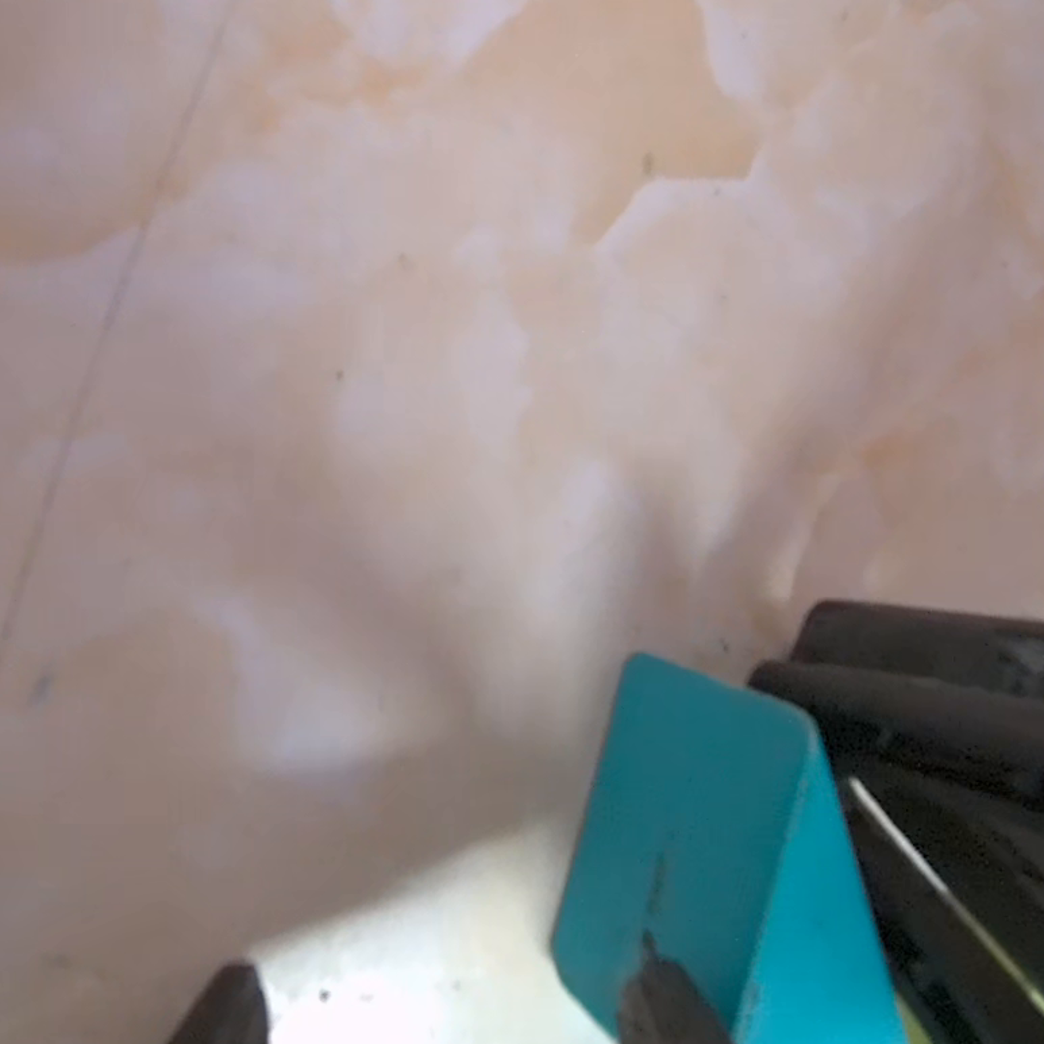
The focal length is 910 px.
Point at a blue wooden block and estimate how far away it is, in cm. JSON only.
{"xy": [711, 862], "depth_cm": 9.9}
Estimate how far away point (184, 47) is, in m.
0.085
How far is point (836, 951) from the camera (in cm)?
9.6
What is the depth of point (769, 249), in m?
0.122
